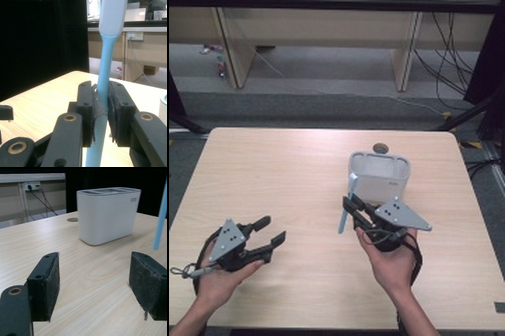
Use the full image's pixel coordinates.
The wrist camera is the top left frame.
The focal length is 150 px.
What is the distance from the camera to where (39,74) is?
4.728 ft

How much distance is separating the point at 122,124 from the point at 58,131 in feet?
0.113

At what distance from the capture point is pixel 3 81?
3.991ft

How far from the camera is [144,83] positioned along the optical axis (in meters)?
1.925

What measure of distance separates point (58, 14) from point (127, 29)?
0.686 metres

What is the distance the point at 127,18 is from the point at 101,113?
5.485 ft

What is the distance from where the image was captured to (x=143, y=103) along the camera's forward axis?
0.402 m

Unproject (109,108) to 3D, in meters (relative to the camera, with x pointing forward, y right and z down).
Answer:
(0.094, 0.016, 0.015)

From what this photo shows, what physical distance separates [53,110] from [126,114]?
1.153ft

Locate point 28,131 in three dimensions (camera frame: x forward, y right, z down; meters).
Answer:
(0.341, -0.124, 0.107)

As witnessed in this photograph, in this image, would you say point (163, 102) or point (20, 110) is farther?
point (20, 110)

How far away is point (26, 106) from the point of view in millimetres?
433

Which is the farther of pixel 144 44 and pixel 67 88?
pixel 144 44

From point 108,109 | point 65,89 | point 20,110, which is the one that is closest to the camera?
point 108,109

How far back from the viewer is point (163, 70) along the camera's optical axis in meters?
2.278

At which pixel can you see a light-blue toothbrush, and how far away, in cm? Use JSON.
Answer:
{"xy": [107, 59], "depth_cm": 9.0}

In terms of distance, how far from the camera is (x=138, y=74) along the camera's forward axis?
1.961 meters

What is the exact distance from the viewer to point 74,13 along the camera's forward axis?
1.335m
